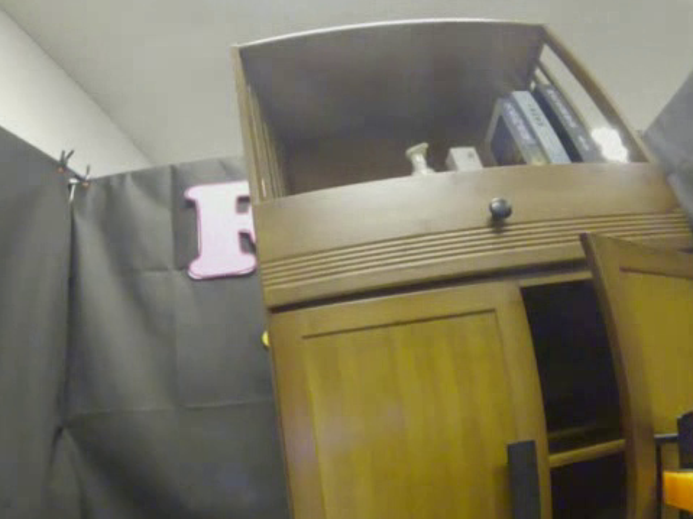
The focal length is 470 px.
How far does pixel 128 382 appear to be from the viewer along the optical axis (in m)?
1.039

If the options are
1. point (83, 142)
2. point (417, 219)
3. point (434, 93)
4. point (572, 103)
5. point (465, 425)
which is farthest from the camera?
point (83, 142)

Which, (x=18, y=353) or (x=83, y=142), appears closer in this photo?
(x=18, y=353)

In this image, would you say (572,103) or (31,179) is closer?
(572,103)

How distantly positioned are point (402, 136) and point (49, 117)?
5.281 ft

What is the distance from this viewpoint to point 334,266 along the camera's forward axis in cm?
56.4

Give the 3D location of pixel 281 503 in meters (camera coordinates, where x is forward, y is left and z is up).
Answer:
(0.968, 0.144, -0.669)

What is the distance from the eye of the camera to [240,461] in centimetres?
100.4

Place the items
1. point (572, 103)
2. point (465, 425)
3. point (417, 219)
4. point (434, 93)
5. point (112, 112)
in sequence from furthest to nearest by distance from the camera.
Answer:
point (112, 112) → point (434, 93) → point (572, 103) → point (417, 219) → point (465, 425)

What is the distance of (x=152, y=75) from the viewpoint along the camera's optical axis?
2.299 meters

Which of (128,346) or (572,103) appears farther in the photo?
(128,346)

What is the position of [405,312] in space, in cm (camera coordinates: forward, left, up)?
(53.2, -6.9, -6.8)

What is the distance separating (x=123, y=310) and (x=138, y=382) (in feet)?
0.779

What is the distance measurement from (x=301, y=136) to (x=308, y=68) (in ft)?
0.728

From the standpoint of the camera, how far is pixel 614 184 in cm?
59.3

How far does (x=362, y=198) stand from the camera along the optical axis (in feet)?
1.991

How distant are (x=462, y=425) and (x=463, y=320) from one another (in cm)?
13.7

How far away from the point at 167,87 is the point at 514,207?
243.9 cm

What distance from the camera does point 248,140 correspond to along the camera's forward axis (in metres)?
0.715

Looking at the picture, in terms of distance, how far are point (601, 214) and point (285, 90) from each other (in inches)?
27.75

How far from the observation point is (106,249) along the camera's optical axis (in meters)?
1.241

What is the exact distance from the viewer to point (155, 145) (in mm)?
2803

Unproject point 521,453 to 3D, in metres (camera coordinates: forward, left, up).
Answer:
(0.425, -0.194, -0.217)
